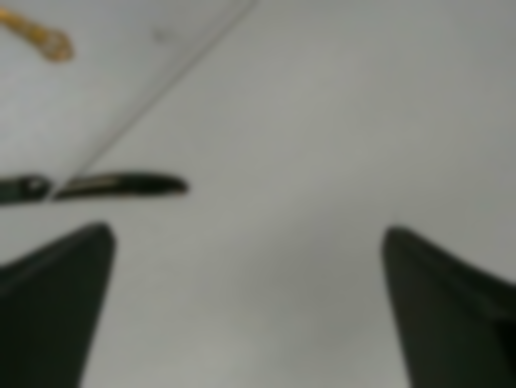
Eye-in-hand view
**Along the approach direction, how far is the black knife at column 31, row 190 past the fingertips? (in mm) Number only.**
131

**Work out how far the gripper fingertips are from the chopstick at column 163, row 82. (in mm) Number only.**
239

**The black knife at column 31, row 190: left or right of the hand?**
left

